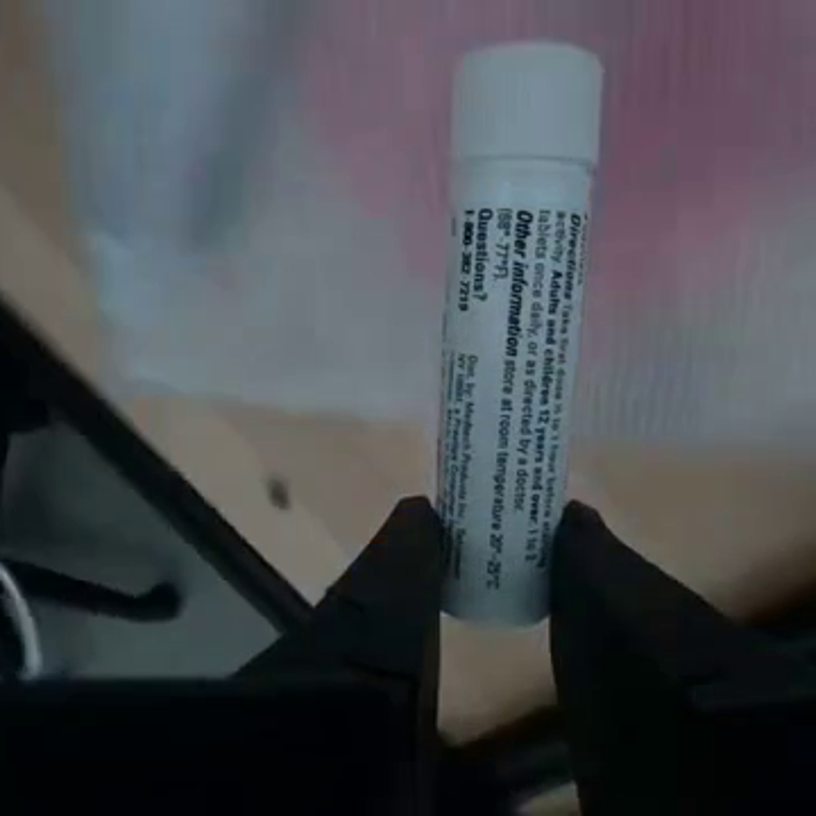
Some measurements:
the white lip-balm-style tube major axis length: 7 cm.
